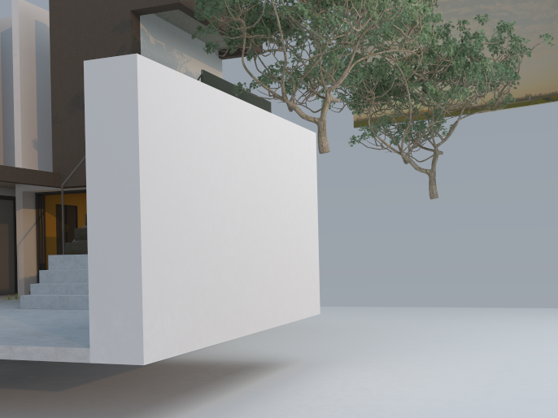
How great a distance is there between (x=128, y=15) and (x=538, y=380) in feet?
30.2

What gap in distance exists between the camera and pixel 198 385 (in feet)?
25.9

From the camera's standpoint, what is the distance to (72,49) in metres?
13.3

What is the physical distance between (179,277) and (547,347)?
6.42 metres

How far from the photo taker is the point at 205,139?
21.3ft

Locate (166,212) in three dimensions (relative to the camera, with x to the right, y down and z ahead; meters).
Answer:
(-0.91, 0.03, 5.80)

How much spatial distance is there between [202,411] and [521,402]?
9.78 ft

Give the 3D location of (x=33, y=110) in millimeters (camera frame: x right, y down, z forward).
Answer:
(-4868, -1954, 14444)

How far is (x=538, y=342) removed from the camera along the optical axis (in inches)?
420

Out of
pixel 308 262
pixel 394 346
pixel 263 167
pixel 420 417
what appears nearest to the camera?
pixel 420 417

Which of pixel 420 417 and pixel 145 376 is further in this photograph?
pixel 145 376

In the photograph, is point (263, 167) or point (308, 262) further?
point (308, 262)

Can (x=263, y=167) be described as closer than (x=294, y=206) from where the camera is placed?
Yes

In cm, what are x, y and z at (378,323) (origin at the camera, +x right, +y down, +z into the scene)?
(196, 224, 1398)

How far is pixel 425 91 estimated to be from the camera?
18.0 meters

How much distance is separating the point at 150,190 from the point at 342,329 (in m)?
8.08

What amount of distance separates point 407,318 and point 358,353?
16.5ft

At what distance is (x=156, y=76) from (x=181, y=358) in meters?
5.28

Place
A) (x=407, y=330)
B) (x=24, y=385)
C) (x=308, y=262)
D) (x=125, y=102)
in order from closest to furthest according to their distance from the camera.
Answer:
(x=125, y=102) < (x=24, y=385) < (x=308, y=262) < (x=407, y=330)

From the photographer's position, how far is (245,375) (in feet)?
27.8

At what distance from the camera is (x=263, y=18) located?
11.9 metres

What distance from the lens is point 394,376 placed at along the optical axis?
26.8ft

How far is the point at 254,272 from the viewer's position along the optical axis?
737 cm
